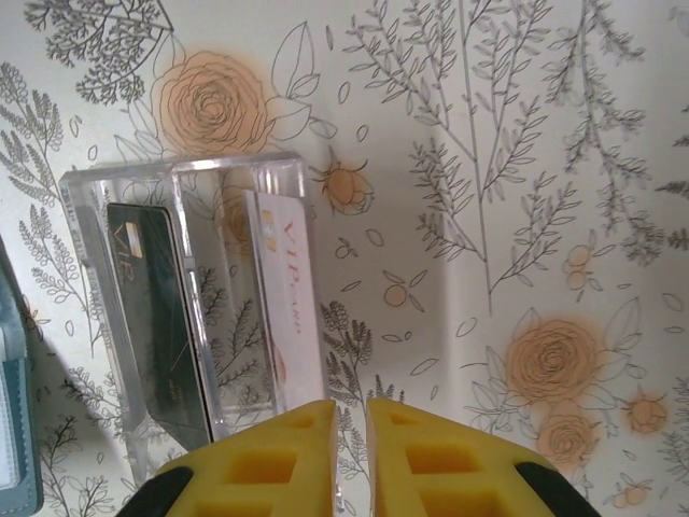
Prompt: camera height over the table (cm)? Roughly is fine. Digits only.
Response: 16

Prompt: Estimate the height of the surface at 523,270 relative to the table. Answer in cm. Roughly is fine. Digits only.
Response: 0

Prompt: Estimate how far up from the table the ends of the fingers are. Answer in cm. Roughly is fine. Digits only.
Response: 8

